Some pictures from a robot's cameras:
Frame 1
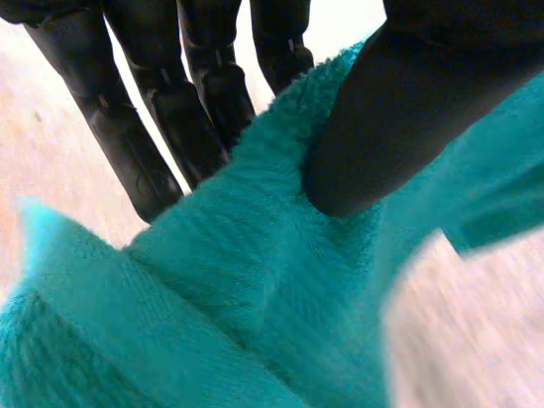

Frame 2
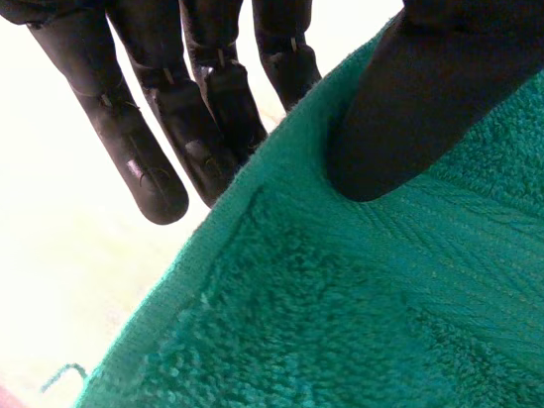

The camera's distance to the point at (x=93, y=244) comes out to 56.2 centimetres.
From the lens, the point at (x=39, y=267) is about 56.3 centimetres away.
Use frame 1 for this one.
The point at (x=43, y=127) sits 59.1 centimetres from the camera.
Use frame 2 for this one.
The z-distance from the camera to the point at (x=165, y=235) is 56.1 centimetres.
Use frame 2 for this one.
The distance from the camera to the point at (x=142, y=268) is 54.6 centimetres.
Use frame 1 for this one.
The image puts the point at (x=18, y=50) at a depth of 63.6 centimetres.
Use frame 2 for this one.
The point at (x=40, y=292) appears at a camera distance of 54.9 centimetres.
